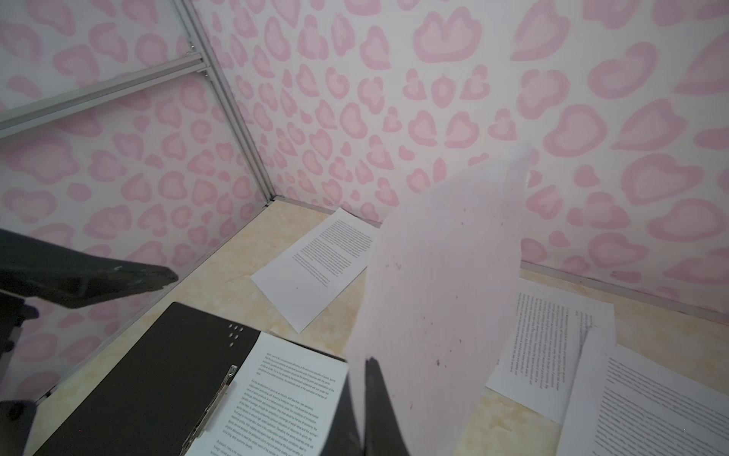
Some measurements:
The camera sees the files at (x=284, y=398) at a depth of 410 millimeters.
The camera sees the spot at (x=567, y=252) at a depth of 479 millimeters.
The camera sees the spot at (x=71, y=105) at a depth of 477 millimeters.
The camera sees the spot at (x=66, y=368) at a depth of 566 millimeters.
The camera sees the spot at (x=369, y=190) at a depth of 656 millimeters.
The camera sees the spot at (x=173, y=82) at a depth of 625 millimeters.
